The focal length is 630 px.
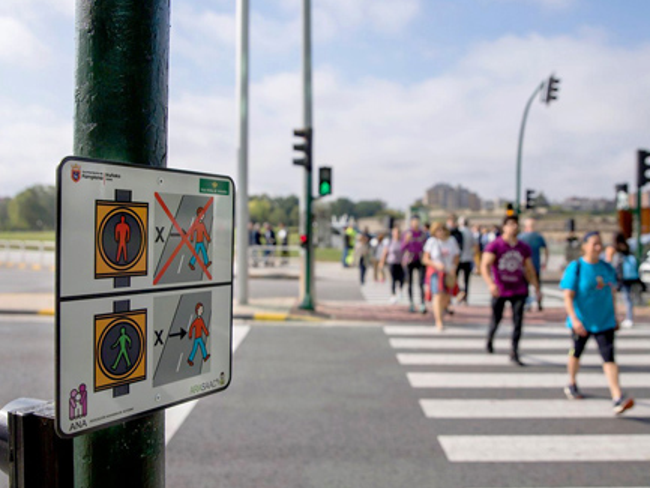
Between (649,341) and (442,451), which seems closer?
(442,451)

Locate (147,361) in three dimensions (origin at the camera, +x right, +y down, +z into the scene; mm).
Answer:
(-412, 273, 1474)

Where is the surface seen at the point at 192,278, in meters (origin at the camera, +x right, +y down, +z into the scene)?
(-0.33, 0.09, 1.58)

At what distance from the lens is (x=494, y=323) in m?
8.90

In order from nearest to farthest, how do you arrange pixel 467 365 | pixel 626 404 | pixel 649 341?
pixel 626 404 < pixel 467 365 < pixel 649 341

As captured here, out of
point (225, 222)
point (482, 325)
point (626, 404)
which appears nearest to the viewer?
point (225, 222)

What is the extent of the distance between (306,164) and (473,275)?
12568 mm

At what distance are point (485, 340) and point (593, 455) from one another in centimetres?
500

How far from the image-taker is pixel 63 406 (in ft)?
4.23

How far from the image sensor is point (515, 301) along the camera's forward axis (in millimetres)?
8371

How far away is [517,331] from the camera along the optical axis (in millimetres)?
8328

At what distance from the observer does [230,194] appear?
169cm

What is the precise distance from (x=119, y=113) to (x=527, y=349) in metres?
8.94

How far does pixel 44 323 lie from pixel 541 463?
960cm

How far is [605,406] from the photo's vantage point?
641cm

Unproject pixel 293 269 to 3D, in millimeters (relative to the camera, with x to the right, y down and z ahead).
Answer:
(-1262, 1029, 25377)

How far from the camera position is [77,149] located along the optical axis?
4.87ft

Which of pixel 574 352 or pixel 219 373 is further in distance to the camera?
pixel 574 352

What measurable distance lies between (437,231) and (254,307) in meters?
4.67

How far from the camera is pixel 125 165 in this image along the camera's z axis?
138cm

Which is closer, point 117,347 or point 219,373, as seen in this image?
point 117,347

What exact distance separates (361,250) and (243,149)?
25.4 ft

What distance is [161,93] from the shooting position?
154cm
